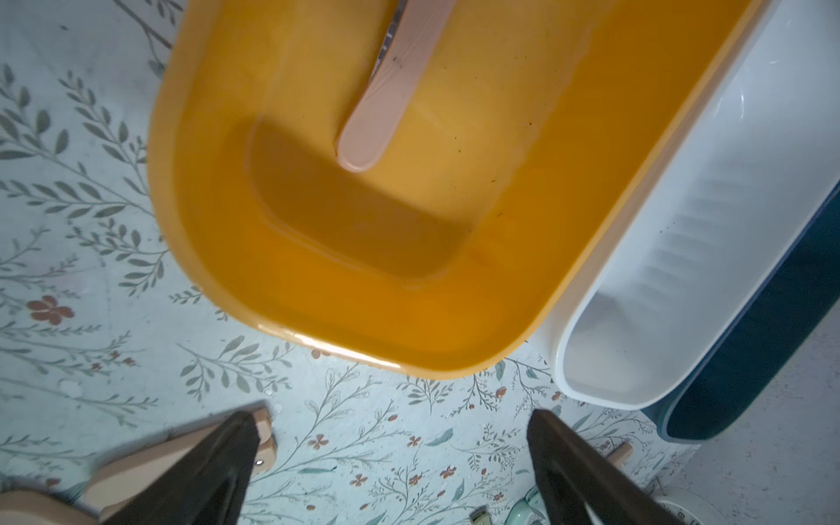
Projected onto the approach axis, the distance from the fingertips to the peach knife comes to 88 mm.
The alignment correction needed for the peach knife in the end effector's frame is 4 mm left and 92 mm up.
